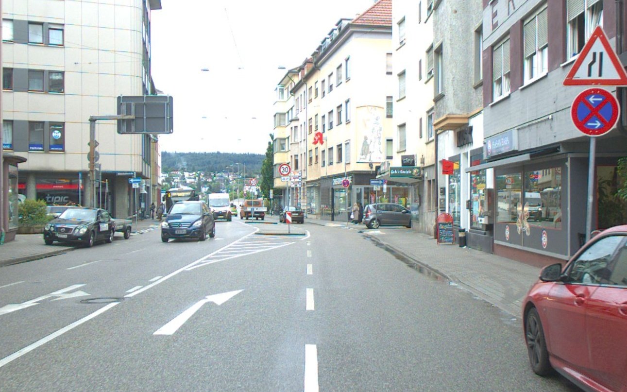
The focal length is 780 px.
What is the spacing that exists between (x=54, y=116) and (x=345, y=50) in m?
23.6

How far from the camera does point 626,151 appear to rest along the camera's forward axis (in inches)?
616

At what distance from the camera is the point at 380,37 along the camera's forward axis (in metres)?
60.4

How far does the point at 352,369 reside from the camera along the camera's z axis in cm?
739

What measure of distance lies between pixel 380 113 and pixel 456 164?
102 ft

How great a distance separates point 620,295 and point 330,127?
6640 cm

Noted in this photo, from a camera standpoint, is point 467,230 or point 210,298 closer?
point 210,298

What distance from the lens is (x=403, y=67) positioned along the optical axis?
43.1m

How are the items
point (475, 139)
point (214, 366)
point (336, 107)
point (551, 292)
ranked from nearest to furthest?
point (551, 292), point (214, 366), point (475, 139), point (336, 107)

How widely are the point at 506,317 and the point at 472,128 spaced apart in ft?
52.6

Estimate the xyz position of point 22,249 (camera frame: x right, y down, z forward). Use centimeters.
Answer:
(-1021, 178, 2751)

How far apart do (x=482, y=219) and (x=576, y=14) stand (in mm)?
9497

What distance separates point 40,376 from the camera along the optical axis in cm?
699

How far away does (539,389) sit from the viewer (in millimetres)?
6762

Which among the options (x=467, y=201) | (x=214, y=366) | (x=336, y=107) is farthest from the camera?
(x=336, y=107)

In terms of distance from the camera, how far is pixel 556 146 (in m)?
16.7

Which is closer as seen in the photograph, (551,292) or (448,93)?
(551,292)

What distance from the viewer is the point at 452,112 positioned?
89.3ft

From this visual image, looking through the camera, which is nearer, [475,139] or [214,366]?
[214,366]

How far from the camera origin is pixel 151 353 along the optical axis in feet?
26.3

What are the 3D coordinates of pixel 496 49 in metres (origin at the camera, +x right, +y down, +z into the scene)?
(5.19, -3.95, 22.28)

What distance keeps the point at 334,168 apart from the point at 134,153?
778 inches

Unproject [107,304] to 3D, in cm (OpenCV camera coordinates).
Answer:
(-305, 153, 1160)
